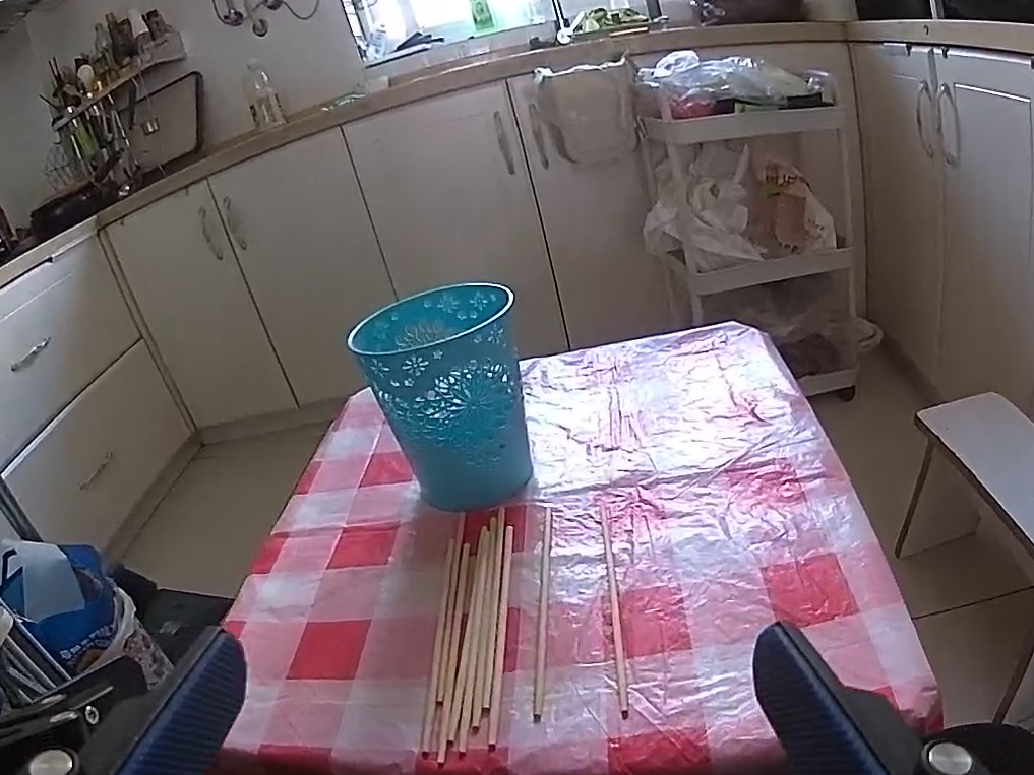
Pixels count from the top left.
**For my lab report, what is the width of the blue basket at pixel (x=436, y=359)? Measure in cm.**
10.8 cm

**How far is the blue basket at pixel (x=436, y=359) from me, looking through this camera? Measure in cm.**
43.6 cm

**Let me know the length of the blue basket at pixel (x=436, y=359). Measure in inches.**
7.5 in

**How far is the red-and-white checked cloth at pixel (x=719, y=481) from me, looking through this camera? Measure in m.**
0.471 m

